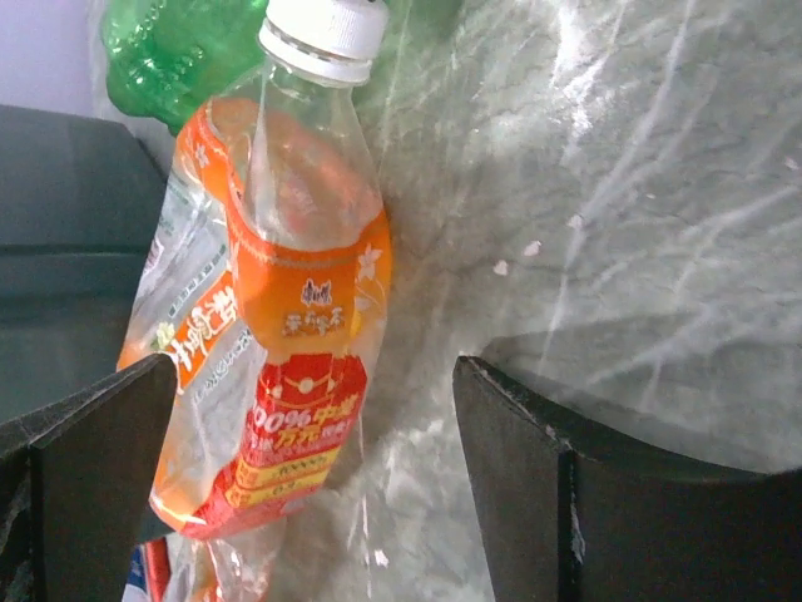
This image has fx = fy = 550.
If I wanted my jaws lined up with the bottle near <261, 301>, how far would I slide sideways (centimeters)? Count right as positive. -1.3
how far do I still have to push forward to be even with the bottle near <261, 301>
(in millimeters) 8
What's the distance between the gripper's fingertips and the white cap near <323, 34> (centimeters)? 8.4
